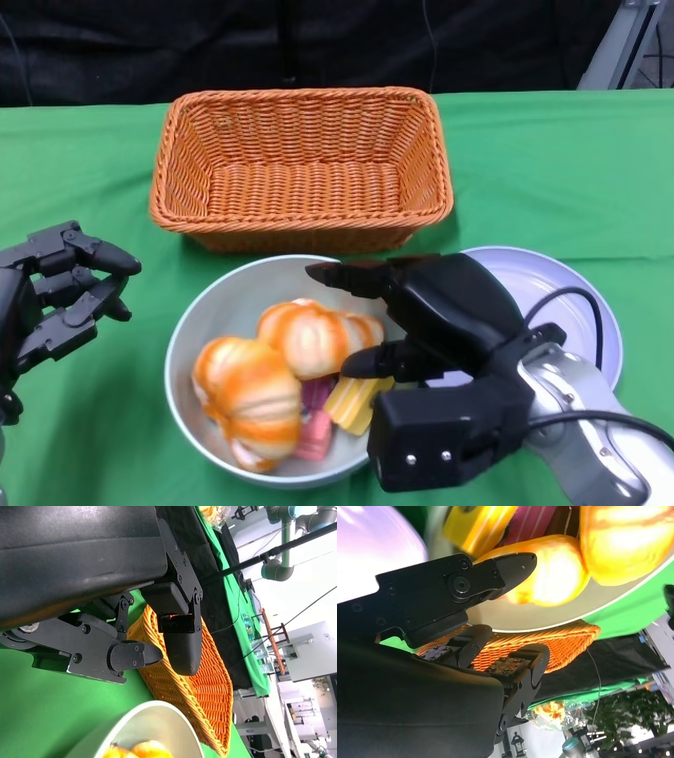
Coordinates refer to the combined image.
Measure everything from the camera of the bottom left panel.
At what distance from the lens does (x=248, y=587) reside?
1.581 metres

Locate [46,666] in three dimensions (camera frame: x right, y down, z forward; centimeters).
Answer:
(-5.3, 1.5, 8.6)

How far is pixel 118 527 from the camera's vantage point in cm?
6.7

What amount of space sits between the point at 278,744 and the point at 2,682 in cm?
149.0

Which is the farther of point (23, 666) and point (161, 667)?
point (161, 667)

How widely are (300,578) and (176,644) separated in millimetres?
2048

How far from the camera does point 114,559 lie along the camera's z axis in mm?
66

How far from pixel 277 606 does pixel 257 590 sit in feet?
0.868

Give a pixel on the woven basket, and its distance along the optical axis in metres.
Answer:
(205, 689), 0.475 metres

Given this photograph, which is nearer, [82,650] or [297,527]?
[82,650]

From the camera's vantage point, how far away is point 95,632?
9.3cm

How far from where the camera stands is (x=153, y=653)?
0.142 metres

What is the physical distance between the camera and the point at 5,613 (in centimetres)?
4.8

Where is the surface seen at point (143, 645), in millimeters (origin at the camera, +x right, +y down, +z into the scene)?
(-18, 8, 128)

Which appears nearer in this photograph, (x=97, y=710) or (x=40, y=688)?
(x=40, y=688)

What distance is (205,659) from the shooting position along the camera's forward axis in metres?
0.473

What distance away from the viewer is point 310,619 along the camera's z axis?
6.446 feet

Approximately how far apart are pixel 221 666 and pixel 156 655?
0.360 meters
